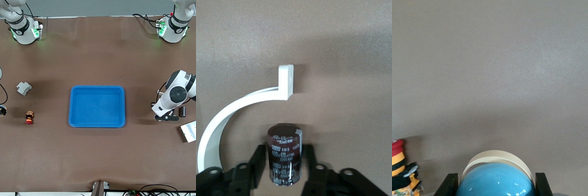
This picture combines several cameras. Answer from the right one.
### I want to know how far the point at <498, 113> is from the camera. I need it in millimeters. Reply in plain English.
It's 254 mm away.

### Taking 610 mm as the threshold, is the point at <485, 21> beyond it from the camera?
No.

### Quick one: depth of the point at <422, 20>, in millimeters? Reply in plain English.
That's 260 mm.

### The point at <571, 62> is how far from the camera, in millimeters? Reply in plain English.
I'd estimate 243 mm.

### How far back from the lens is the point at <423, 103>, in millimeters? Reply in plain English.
263 mm, roughly.

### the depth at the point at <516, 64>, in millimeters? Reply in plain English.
The depth is 250 mm.

